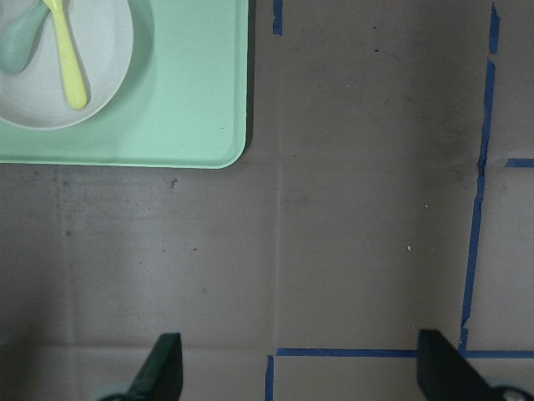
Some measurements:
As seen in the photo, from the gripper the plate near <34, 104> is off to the left.
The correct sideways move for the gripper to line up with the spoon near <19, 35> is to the left.
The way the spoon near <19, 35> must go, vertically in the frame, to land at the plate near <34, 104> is down.
